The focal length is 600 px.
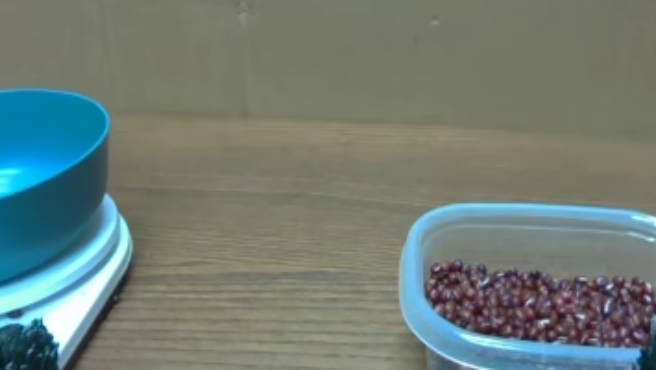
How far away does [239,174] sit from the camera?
0.54m

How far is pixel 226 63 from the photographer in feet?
2.05

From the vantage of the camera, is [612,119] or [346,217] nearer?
[346,217]

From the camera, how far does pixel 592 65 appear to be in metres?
0.57

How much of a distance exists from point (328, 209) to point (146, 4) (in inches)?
11.85

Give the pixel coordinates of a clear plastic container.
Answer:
[577,317]

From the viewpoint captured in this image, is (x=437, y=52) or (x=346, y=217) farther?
(x=437, y=52)

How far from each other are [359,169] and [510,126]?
18.1 centimetres

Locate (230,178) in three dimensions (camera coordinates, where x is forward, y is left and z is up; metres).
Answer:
(0.532, 0.085, 0.006)

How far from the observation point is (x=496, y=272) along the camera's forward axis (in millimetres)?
346

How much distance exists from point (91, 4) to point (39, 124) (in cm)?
23.7

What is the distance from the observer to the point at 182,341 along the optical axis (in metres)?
0.36

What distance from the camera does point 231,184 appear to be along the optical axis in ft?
1.71

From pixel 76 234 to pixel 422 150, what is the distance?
1.053 ft

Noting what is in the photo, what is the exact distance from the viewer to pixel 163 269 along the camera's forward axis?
421 mm

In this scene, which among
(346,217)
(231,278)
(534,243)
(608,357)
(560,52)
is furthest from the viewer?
(560,52)

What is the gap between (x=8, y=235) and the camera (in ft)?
1.05

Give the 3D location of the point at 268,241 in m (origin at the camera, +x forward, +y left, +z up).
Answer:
(0.446, 0.043, -0.040)
